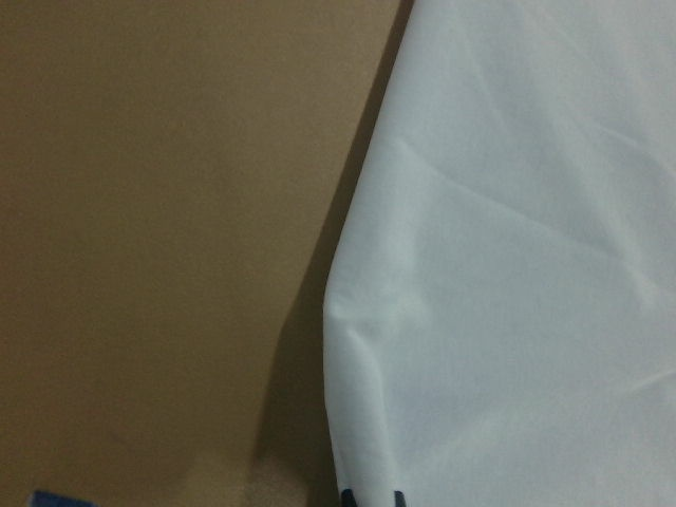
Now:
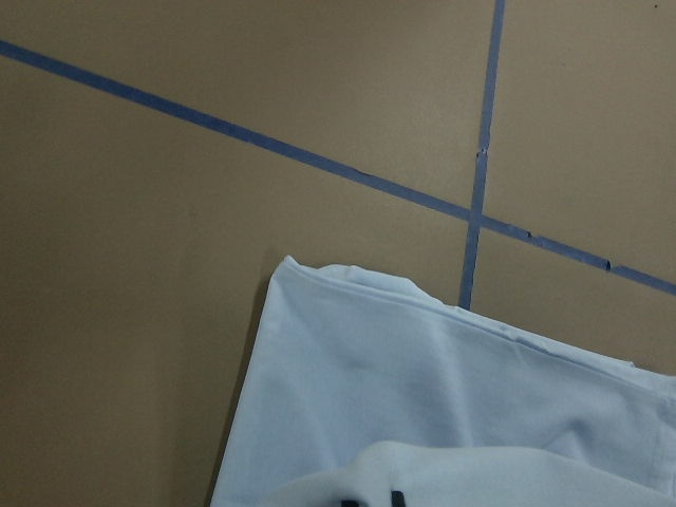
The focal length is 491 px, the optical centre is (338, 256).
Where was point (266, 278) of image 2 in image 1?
out of view
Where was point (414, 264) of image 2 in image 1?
out of view
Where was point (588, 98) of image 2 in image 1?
out of view
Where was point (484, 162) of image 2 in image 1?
out of view
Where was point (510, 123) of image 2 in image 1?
out of view
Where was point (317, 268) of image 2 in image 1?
out of view
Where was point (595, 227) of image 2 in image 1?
out of view
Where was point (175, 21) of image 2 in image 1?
out of view
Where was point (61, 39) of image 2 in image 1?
out of view
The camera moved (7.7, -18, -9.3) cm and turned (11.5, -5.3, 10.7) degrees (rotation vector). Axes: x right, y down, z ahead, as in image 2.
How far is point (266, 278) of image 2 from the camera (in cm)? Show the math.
Match in image 1: out of view, so can't triangulate
Estimated depth ≈ 31.9 cm
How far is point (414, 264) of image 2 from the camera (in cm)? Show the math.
Match in image 1: out of view, so can't triangulate
Estimated depth ≈ 35.3 cm
